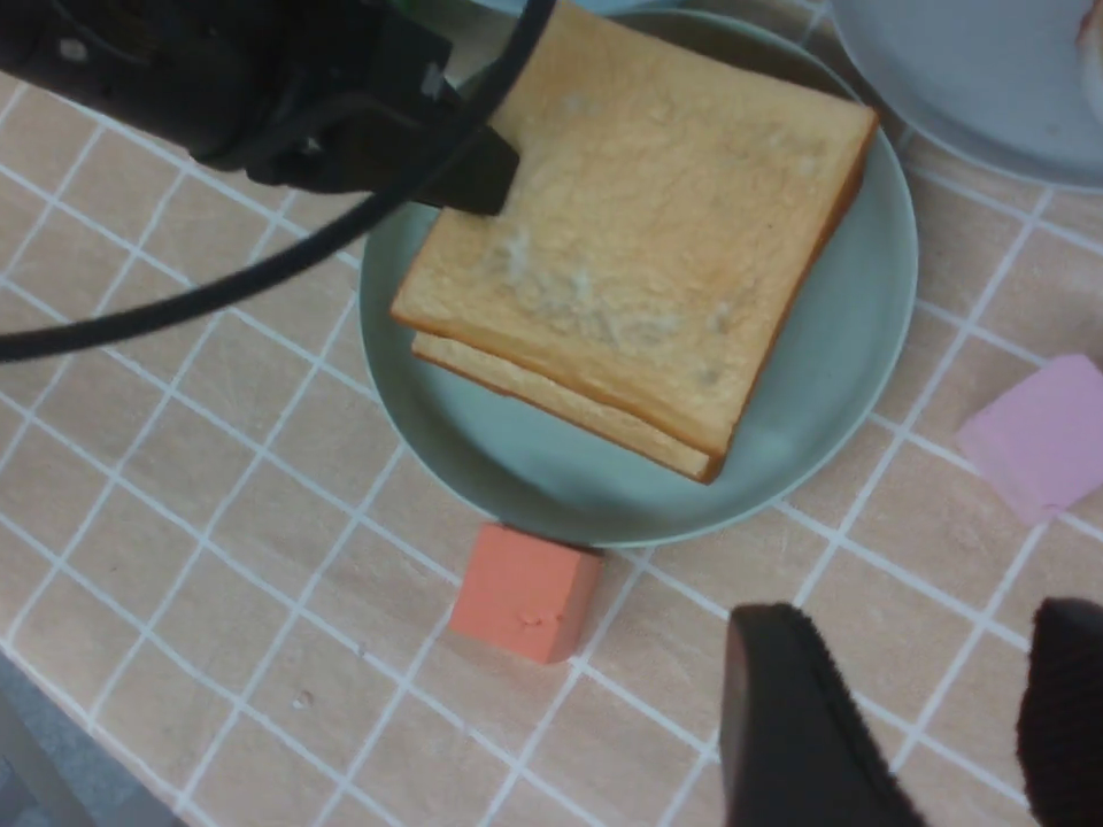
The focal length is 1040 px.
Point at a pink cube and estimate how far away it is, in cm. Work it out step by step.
Pixel: (1058, 434)
Edges: (1019, 385), (1092, 491)
Size in the image = sqrt((1092 - 1019)^2 + (491 - 385)^2) = 129 px
Real size: about 3.4 cm
Distance = focal length * real size / size in the image = 1040 * 3.4 / 129 = 27.4 cm
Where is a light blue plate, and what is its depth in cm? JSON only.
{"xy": [558, 484], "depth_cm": 35.9}
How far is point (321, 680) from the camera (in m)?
0.37
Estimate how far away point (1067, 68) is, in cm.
33.8
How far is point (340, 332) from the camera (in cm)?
39.4
